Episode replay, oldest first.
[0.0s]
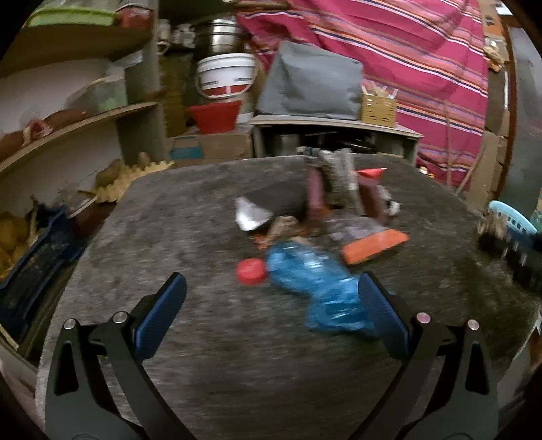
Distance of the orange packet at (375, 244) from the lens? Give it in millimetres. 199
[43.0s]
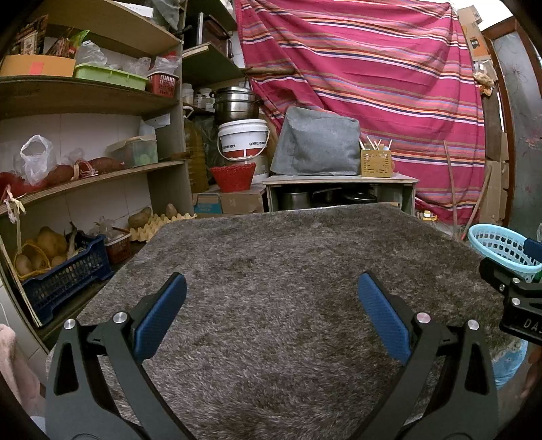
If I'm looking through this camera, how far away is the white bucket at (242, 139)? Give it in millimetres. 1099
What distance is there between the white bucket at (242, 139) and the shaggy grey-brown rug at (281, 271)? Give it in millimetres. 939
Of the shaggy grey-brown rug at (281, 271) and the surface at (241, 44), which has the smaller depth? shaggy grey-brown rug at (281, 271)
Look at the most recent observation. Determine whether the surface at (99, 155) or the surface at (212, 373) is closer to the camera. surface at (212, 373)
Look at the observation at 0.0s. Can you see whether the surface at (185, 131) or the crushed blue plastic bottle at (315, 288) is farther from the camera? surface at (185, 131)
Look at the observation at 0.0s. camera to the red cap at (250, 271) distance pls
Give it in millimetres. 202
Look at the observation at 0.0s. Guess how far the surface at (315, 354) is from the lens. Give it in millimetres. 136
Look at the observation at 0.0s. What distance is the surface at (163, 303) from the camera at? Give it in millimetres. 80
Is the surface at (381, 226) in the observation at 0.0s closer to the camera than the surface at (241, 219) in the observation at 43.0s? yes
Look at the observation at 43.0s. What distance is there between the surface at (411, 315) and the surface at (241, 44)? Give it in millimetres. 1669
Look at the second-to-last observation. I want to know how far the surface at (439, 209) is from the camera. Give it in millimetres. 290
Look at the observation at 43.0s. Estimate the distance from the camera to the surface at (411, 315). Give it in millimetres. 64
